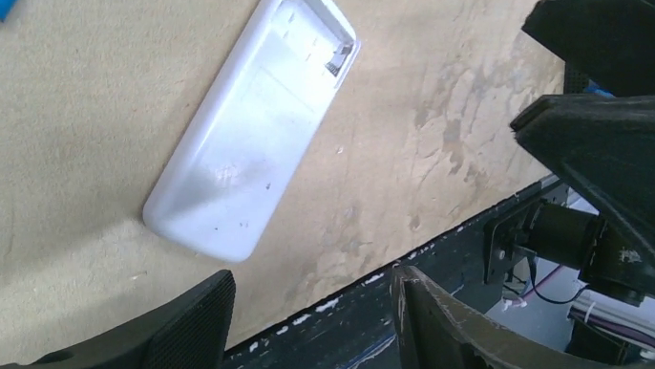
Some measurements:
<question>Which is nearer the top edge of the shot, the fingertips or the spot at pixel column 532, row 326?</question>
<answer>The fingertips</answer>
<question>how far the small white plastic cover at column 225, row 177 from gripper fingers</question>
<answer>About 6.2 cm</answer>
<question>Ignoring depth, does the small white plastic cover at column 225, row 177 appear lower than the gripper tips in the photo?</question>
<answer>No</answer>
